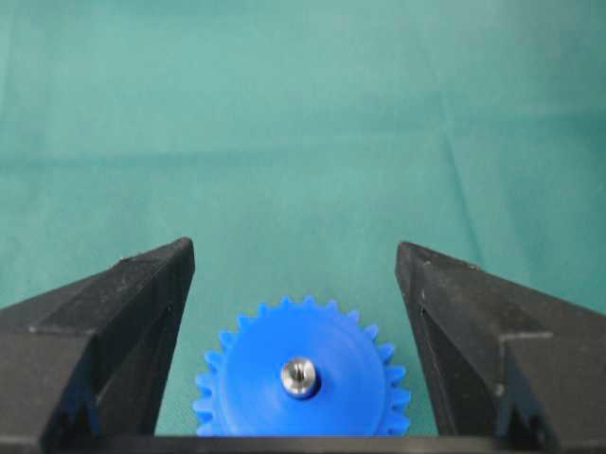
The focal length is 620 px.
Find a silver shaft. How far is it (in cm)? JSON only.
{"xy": [300, 376], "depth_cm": 20.7}
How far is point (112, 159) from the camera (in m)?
0.32
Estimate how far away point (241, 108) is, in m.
0.34
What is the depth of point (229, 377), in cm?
21.4
